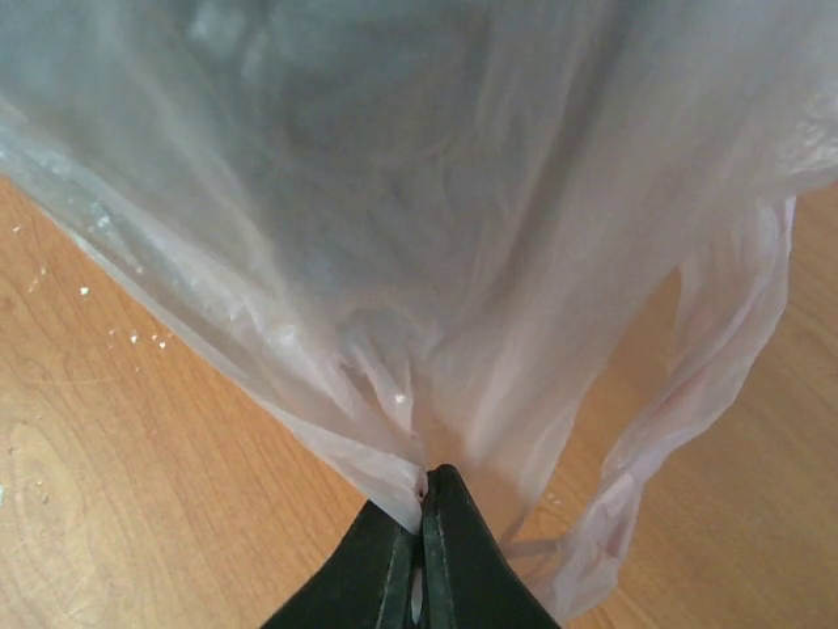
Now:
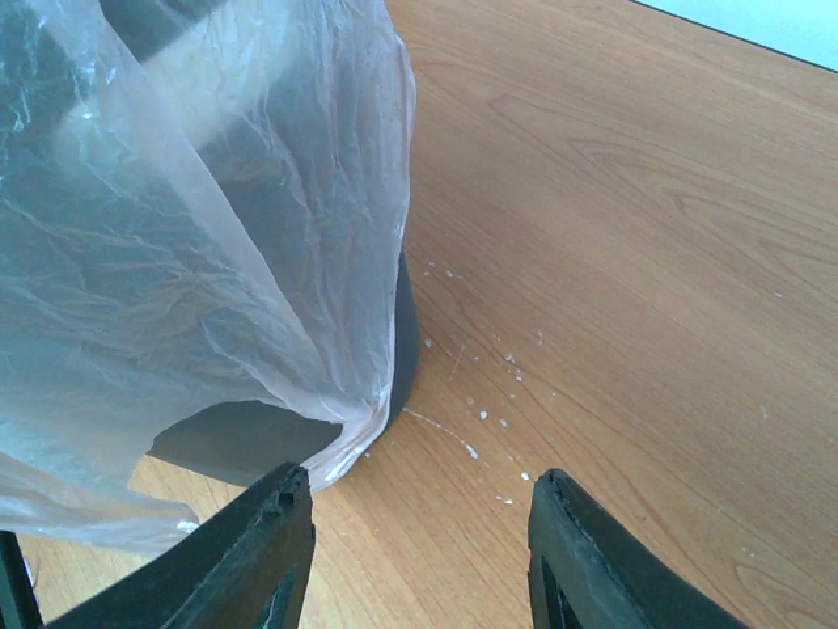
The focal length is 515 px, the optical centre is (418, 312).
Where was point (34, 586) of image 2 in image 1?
out of view
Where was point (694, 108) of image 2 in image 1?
hidden
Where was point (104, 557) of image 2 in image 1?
out of view
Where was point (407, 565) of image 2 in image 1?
[182, 475]
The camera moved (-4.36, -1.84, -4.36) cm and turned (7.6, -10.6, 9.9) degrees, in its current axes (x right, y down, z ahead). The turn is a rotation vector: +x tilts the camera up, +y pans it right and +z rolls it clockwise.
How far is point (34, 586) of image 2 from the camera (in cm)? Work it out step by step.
Same point in image 1: out of view, so can't triangulate
Depth by eye ≈ 31.5 cm
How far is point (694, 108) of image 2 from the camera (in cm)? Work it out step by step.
Same point in image 1: hidden, so can't triangulate
Depth by eye ≈ 43.4 cm
